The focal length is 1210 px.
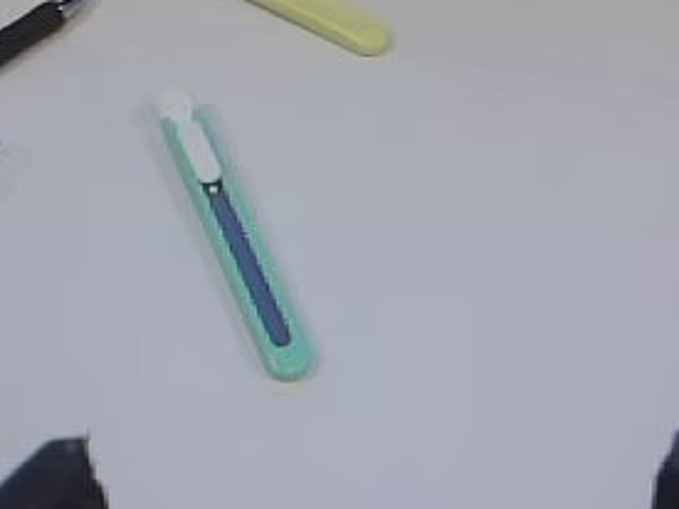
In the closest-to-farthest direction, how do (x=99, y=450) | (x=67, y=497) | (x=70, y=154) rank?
(x=67, y=497) < (x=99, y=450) < (x=70, y=154)

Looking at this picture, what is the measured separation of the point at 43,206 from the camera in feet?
1.417

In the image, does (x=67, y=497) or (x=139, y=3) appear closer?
(x=67, y=497)

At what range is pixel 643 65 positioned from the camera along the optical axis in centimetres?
46.1

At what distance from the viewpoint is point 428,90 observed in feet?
1.502

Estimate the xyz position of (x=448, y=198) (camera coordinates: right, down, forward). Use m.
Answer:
(0.038, -0.020, 0.425)

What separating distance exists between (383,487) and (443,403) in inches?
1.31

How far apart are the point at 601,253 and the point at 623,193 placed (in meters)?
0.028

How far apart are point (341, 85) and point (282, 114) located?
0.088ft

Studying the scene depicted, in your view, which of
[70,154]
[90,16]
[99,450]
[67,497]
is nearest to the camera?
[67,497]

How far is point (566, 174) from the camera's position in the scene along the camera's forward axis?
430 mm

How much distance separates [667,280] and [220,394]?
0.151 metres

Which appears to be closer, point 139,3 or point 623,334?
point 623,334

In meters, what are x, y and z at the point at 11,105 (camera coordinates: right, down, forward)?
(-0.124, -0.057, 0.463)

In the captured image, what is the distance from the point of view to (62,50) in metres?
0.479

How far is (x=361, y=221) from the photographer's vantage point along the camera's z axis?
42.1 cm

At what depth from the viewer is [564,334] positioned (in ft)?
1.279

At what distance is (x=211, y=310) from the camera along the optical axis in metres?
0.402

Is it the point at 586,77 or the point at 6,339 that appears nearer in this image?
the point at 6,339

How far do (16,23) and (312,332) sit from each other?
0.182 m

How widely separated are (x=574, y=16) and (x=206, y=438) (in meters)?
0.228

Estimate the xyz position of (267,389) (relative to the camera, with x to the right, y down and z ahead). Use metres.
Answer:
(-0.022, 0.042, 0.383)

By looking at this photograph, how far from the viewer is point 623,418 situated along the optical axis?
0.371m
